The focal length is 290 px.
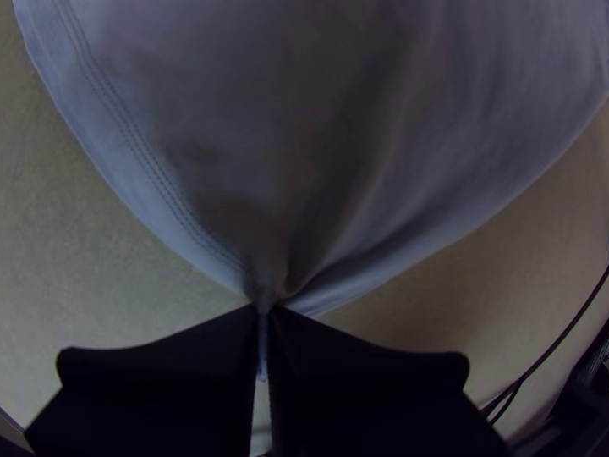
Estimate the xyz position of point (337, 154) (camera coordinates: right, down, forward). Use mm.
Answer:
(12, -26, 100)

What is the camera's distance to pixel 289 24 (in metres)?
0.082

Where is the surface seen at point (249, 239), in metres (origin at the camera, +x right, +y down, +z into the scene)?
(-0.020, 0.004, 0.104)

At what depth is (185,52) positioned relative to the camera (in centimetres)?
8.0

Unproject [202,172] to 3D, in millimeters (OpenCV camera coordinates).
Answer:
(-35, -20, 95)

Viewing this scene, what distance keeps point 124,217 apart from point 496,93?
16.5cm

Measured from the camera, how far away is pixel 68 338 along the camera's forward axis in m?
0.106

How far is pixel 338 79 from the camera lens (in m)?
0.092

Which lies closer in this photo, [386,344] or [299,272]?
[299,272]

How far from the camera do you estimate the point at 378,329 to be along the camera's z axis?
0.430ft

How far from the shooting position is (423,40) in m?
0.089

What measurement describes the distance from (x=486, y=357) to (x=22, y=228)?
0.917 feet

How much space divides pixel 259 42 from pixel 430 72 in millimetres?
65

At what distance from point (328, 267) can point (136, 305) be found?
0.269 ft

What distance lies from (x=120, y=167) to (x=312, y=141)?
7.0 cm

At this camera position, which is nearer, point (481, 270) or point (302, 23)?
point (302, 23)

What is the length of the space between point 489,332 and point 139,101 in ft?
0.706

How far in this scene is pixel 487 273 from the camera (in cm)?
13.3

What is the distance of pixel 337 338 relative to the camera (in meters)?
0.063

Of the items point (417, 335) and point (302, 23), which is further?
point (417, 335)

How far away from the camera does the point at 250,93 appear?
0.089 metres
